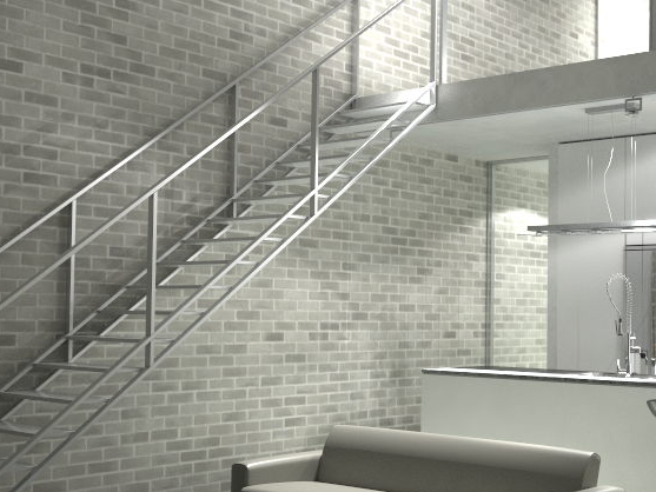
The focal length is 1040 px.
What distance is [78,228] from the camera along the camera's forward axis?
7.10 metres

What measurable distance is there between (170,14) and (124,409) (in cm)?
288

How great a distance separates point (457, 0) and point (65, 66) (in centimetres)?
476

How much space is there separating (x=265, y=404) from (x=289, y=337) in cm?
59

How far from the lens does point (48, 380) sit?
6.82 meters

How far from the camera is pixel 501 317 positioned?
10.6 m

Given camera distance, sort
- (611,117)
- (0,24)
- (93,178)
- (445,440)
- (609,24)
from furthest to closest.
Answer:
(609,24) → (611,117) → (93,178) → (0,24) → (445,440)

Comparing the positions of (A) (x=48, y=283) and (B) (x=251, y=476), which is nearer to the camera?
(B) (x=251, y=476)

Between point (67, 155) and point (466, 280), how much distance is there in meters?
4.74

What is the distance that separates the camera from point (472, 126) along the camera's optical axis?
8827 millimetres

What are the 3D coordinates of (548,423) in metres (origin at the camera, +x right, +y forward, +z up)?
(1.55, 7.29, -1.25)

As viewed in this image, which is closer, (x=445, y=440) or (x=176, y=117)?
(x=445, y=440)

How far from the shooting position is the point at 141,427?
24.4 feet

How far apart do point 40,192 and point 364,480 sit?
2.82 m

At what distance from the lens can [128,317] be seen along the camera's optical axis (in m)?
7.39

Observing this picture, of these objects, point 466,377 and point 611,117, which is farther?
point 611,117

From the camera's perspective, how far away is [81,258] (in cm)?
712

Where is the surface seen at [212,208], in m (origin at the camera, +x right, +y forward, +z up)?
(-0.88, 7.99, 0.28)

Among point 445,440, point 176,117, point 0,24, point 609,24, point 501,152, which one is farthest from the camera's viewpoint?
point 609,24

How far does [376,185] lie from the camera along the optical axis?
31.0 ft

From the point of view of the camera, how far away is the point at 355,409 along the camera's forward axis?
915cm

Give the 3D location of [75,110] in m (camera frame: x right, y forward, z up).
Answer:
(-1.69, 7.12, 0.91)

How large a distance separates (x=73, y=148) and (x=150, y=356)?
1636 mm
